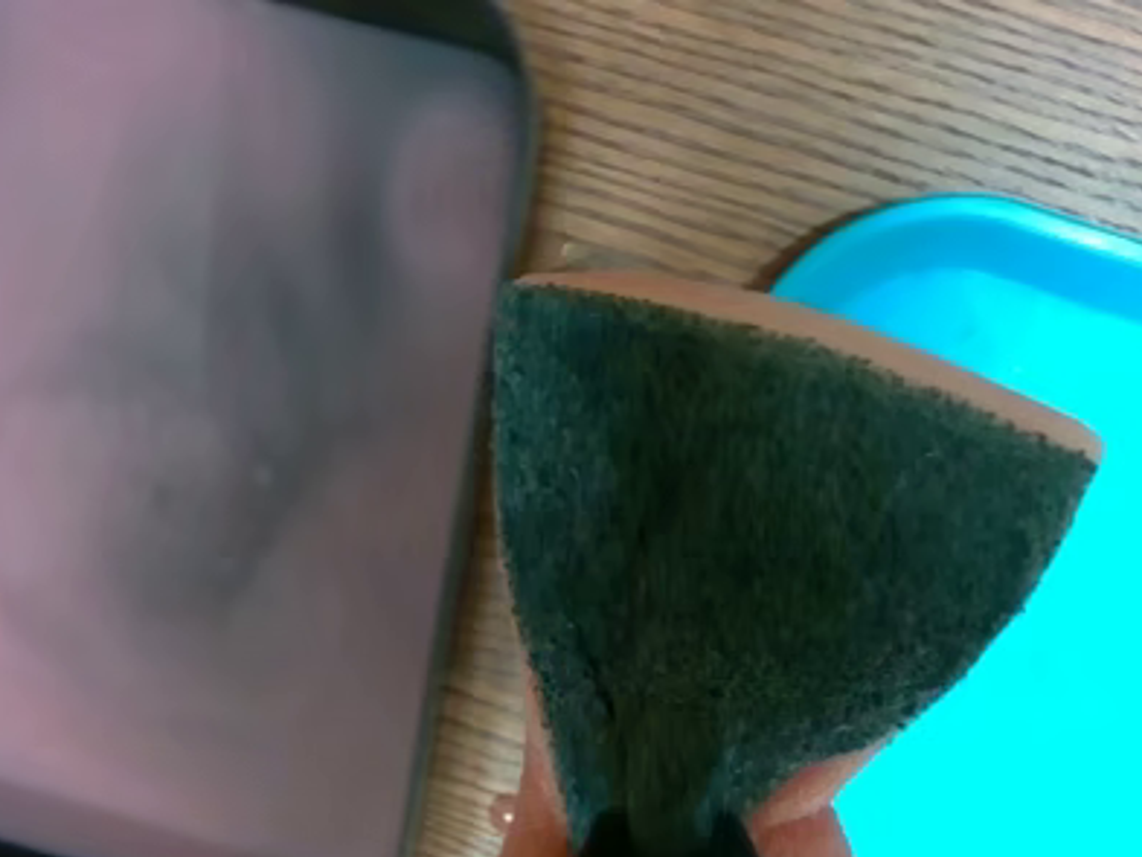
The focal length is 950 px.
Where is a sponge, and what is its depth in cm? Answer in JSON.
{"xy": [791, 498], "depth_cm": 8.9}
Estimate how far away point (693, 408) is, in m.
0.088
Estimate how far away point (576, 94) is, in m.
0.218
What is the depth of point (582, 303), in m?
0.090
